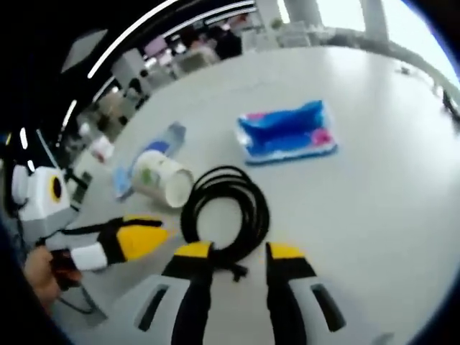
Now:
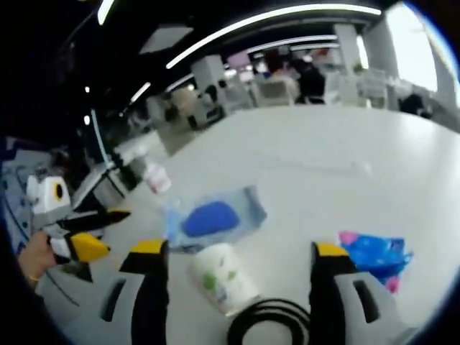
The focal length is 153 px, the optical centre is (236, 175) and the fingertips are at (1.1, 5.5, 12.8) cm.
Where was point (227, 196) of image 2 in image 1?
[158, 138]
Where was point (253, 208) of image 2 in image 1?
[177, 132]
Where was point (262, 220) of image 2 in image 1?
[184, 134]
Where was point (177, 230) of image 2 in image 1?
[125, 179]
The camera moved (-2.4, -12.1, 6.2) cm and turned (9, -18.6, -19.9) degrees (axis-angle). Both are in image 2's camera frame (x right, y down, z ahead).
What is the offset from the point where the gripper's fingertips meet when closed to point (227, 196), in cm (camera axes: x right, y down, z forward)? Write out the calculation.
Same point in image 1: (158, 138)
Lens distortion: too large to triangulate
Depth ≈ 32.5 cm
Right of the camera = (x - centre x) * depth / focal length = (227 - 236) * 32.5 / 153 = -1.9 cm
Down from the camera = (y - centre y) * depth / focal length = (196 - 175) * 32.5 / 153 = 4.5 cm
Offset = (right, down, depth) - fingertips = (-1.9, 4.5, 32.5) - (1.1, 5.5, 12.8) = (-3.0, -1.0, 19.7) cm
Between the fingers? no
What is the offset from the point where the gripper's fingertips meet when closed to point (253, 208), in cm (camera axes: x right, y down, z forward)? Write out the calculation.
Same point in image 1: (177, 132)
Lens distortion: too large to triangulate
Depth ≈ 26.5 cm
Right of the camera ≈ 3.0 cm
Down from the camera ≈ 5.9 cm
Offset = (right, down, depth) - fingertips = (3.0, 5.9, 26.5) - (1.1, 5.5, 12.8) = (1.9, 0.4, 13.7) cm
Between the fingers? no
